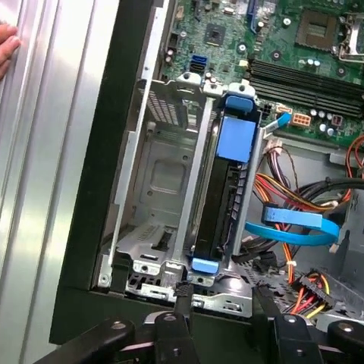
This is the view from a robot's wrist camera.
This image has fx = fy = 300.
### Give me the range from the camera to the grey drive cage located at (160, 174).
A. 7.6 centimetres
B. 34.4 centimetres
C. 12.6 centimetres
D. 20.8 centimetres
B. 34.4 centimetres

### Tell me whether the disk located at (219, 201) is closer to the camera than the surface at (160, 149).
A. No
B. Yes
B. Yes

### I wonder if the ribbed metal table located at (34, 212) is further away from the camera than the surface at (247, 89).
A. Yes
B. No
A. Yes

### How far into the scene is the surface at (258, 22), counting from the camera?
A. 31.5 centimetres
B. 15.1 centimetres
A. 31.5 centimetres

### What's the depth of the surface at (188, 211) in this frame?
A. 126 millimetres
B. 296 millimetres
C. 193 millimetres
C. 193 millimetres

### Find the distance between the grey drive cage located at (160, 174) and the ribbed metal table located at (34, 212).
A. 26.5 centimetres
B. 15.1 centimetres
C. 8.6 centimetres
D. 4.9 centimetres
B. 15.1 centimetres

